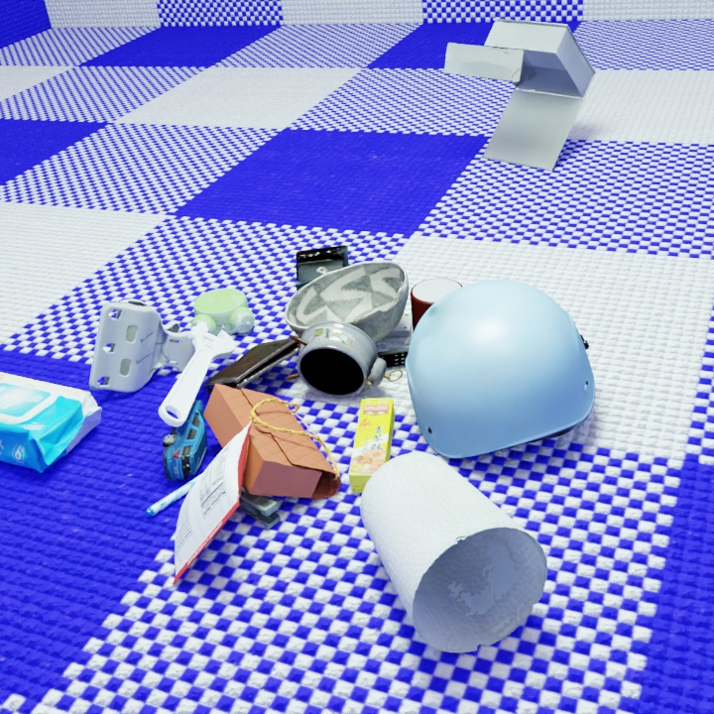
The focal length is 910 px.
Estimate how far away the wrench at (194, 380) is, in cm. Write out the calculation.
Opposite edges: (224, 331), (163, 421)
Physical span across the view ≈ 13.9 cm
Span in pixels = √((224 - 163)² + (421 - 331)²) = 109 px
Depth = focal length × physical span / span in pixels = 910 × 13.9 / 109 = 116.0 cm
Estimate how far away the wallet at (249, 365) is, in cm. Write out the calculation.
Opposite edges: (206, 384), (303, 344)
Physical span across the view ≈ 14.0 cm
Span in pixels = √((303 - 206)² + (384 - 344)²) = 105 px
Depth = focal length × physical span / span in pixels = 910 × 14.0 / 105 = 121.3 cm
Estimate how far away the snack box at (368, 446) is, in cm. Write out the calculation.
Opposite edges: (375, 397), (359, 493)
Physical span across the view ≈ 11.5 cm
Span in pixels = √((375 - 359)² + (493 - 397)²) = 97 px
Depth = focal length × physical span / span in pixels = 910 × 11.5 / 97 = 107.9 cm
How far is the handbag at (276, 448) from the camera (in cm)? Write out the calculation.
Opposite edges: (224, 385), (302, 498)
Physical span across the view ≈ 16.0 cm
Span in pixels = √((302 - 224)² + (498 - 385)²) = 137 px
Depth = focal length × physical span / span in pixels = 910 × 16.0 / 137 = 106.3 cm
